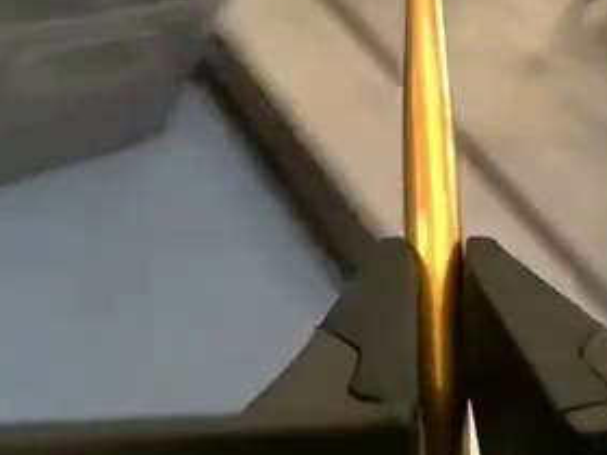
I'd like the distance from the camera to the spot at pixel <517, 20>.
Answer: 232.8 cm
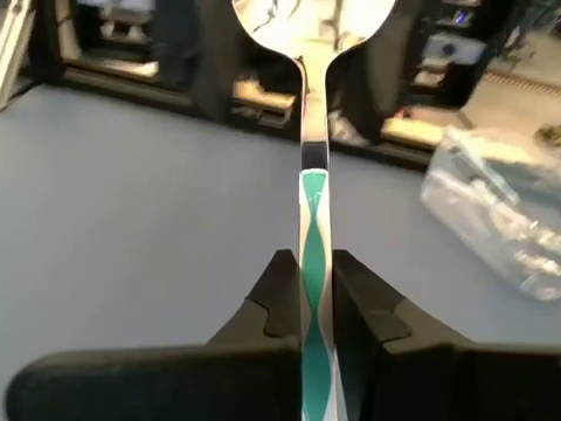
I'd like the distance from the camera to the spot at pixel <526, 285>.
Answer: 37.3 cm
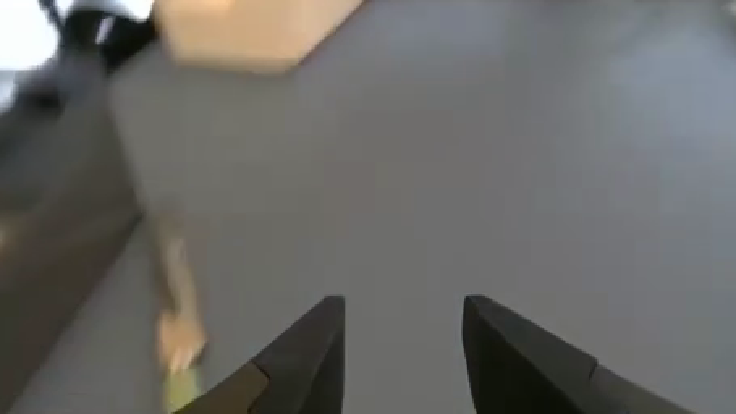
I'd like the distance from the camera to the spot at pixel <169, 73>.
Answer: 42.8 cm
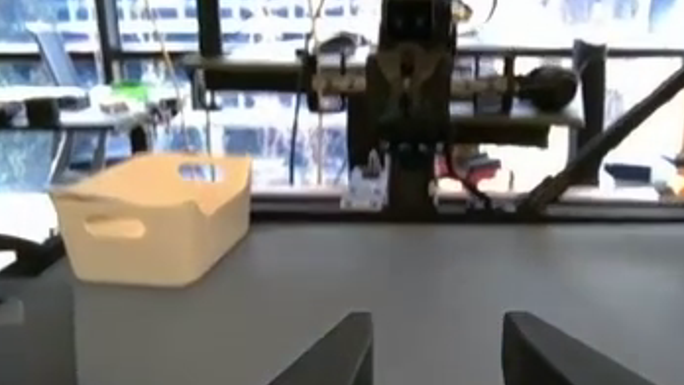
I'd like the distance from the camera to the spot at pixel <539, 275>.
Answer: 58.8 cm
